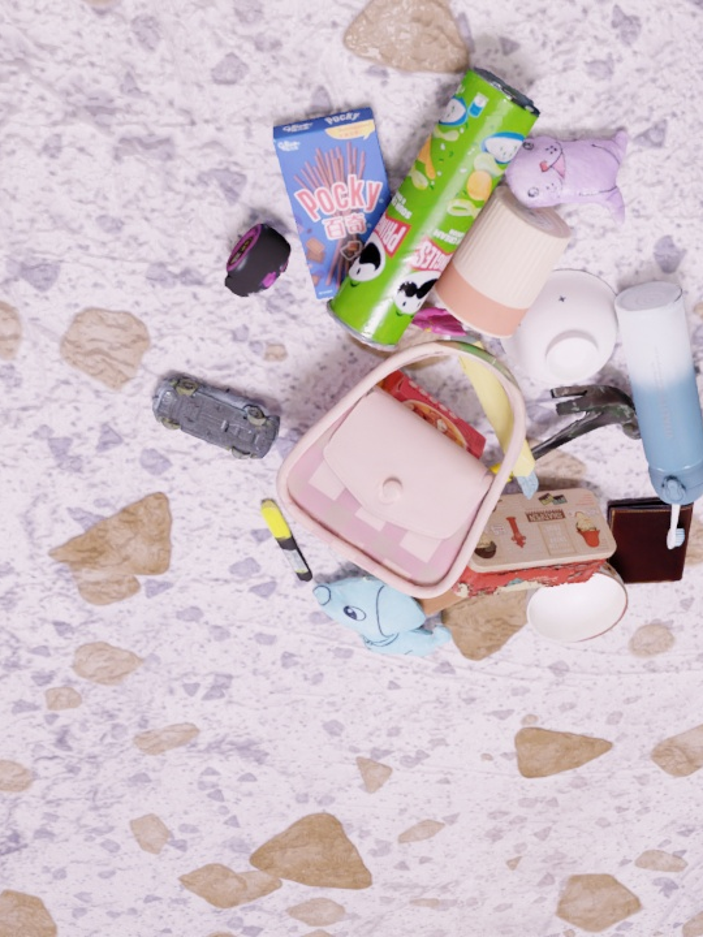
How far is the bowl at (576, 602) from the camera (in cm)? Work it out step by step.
Edge pixels: (530, 627), (626, 589)
Real size across the view ≈ 11.5 cm
Apparent size = sqrt((626 - 530)^2 + (627 - 589)^2) = 103 px
Focal length ≈ 1190 px
Distance from the camera = focal length * real size / apparent size = 1190 * 11.5 / 103 = 132.9 cm
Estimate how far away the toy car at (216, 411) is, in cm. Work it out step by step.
Edge pixels: (155, 389), (275, 439)
Real size across the view ≈ 12.4 cm
Apparent size = sqrt((275 - 155)^2 + (439 - 389)^2) = 130 px
Distance from the camera = focal length * real size / apparent size = 1190 * 12.4 / 130 = 113.5 cm
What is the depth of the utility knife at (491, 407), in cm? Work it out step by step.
Edge pixels: (460, 340), (534, 495)
Real size across the view ≈ 16.3 cm
Apparent size = sqrt((534 - 460)^2 + (495 - 340)^2) = 172 px
Distance from the camera = focal length * real size / apparent size = 1190 * 16.3 / 172 = 112.8 cm
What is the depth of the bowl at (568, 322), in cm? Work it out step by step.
Edge pixels: (604, 281), (534, 385)
Real size across the view ≈ 11.8 cm
Apparent size = sqrt((604 - 534)^2 + (385 - 281)^2) = 125 px
Distance from the camera = focal length * real size / apparent size = 1190 * 11.8 / 125 = 112.3 cm
